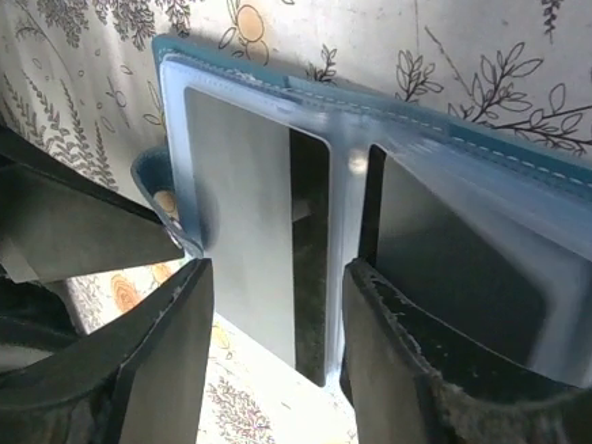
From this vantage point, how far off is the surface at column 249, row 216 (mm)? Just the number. 171
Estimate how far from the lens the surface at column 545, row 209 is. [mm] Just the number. 106
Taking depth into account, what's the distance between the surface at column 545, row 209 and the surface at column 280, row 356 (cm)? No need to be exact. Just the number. 11
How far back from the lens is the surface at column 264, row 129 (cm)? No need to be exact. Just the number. 15
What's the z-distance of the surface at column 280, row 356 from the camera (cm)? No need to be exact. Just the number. 19
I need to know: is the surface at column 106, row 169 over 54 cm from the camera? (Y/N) N
